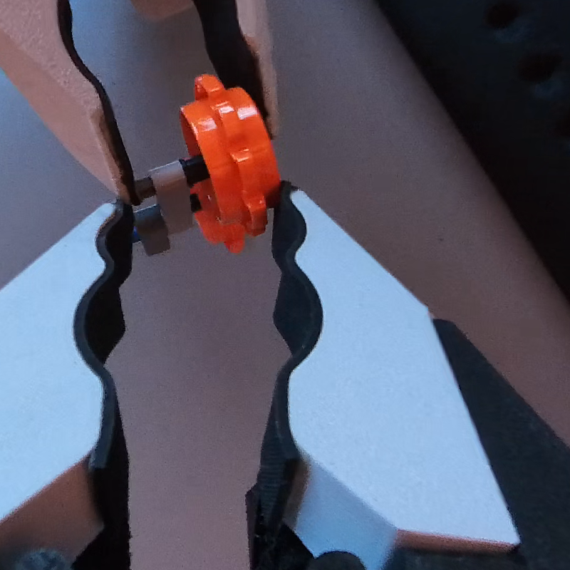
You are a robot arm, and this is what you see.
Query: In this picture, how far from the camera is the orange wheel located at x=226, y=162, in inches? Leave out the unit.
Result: 5.0
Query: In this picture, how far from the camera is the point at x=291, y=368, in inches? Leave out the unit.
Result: 3.7
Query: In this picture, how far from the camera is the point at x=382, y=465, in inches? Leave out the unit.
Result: 2.9
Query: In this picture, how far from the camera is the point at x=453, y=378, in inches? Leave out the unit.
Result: 3.5
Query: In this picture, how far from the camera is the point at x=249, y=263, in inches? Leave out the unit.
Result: 9.2
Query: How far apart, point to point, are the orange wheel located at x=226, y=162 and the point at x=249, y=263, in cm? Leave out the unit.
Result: 10.7
